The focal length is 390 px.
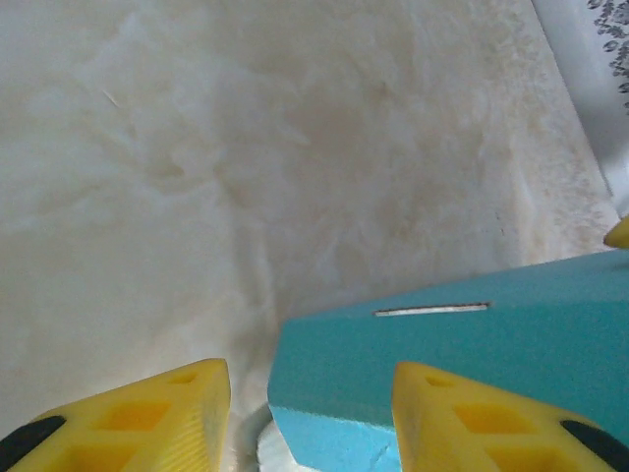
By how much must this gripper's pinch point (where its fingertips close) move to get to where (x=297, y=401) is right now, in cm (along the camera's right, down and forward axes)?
(-0.4, 2.0, 3.6)

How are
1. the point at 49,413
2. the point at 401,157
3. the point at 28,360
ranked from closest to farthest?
the point at 49,413, the point at 28,360, the point at 401,157

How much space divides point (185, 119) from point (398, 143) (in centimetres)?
13.7

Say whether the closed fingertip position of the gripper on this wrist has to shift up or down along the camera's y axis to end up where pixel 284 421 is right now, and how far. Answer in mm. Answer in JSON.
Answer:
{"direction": "down", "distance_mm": 30}

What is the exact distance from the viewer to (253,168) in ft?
0.554

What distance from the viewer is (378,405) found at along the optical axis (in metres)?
0.109

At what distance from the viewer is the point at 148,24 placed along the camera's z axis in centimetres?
15.1

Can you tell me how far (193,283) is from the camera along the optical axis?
0.469ft

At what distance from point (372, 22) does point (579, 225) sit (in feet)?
1.108

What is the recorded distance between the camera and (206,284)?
5.75 inches

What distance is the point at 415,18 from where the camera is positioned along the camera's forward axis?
28.4 centimetres

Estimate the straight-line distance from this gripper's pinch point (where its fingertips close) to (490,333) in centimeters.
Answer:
5.1

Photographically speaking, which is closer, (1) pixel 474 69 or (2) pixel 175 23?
(2) pixel 175 23

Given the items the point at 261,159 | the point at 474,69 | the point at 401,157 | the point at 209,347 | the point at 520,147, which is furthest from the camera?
the point at 520,147

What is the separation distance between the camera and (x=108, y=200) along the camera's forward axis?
0.130 m

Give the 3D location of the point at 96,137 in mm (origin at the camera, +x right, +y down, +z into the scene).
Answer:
(-72, -35, 131)

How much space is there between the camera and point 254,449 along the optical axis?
14.5cm

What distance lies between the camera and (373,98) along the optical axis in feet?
0.766

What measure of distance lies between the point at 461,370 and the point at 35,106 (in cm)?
15.0

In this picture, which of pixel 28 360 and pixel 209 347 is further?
pixel 209 347

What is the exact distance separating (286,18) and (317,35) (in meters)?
0.021

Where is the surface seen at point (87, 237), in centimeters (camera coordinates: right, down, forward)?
(-7.1, -0.1, 12.4)

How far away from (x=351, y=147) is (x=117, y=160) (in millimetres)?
121

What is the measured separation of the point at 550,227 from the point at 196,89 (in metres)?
0.357

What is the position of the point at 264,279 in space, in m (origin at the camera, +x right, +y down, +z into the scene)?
(-0.018, 0.017, 0.162)

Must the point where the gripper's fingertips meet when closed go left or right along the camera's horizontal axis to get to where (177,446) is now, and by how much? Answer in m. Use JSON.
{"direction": "left", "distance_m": 0.022}

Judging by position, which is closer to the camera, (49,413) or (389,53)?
(49,413)
